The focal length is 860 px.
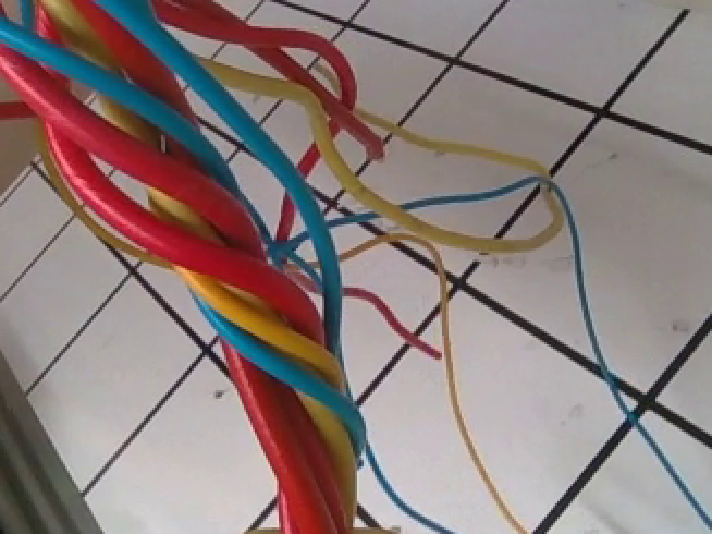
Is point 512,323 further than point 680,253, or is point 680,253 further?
point 512,323

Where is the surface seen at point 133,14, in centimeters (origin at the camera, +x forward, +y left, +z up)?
(7.0, 1.8, 2.1)

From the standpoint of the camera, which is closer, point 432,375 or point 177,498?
point 432,375

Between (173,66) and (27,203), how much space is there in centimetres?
60.2

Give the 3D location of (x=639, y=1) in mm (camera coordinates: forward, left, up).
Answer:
(413, -133, 125)

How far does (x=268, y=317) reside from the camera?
0.255 feet

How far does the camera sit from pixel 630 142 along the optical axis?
37.2 centimetres

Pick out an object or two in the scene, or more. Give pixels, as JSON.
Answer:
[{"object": "cables", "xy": [201, 221]}]

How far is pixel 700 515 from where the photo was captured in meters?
0.281

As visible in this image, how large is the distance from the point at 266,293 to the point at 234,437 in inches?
13.27

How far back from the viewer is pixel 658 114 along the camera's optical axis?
0.373m

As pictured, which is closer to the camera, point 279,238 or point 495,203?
point 495,203

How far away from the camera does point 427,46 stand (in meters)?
0.478

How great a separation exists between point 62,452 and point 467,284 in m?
0.243

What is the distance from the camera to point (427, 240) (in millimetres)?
397

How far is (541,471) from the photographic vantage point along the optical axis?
0.316 m

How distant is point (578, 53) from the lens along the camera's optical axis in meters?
0.415

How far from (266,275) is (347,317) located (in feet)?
1.075
